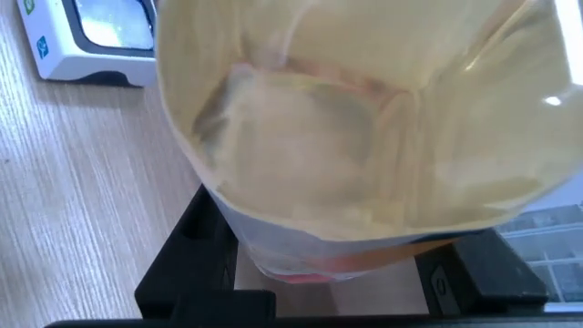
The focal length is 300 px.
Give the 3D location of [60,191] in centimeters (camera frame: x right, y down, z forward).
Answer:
(-22.7, 3.0, 29.3)

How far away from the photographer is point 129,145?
1.188ft

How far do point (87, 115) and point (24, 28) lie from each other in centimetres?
9.8

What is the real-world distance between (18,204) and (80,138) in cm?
8.6

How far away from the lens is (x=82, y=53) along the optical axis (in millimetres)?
288

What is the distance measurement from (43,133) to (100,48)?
0.101m

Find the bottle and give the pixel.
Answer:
(365, 118)

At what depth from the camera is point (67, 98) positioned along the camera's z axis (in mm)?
319

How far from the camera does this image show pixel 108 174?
1.096 ft

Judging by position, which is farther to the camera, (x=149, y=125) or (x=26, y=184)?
(x=149, y=125)

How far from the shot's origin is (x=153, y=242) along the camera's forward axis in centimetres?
35.5

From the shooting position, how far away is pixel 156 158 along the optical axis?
38.7 cm

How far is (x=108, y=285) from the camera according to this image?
1.004 feet

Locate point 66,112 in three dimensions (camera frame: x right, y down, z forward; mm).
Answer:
(-238, -52, 315)

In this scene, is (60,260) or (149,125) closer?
(60,260)

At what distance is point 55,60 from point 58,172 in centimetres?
10.9

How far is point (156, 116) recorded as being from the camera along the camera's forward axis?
402 mm
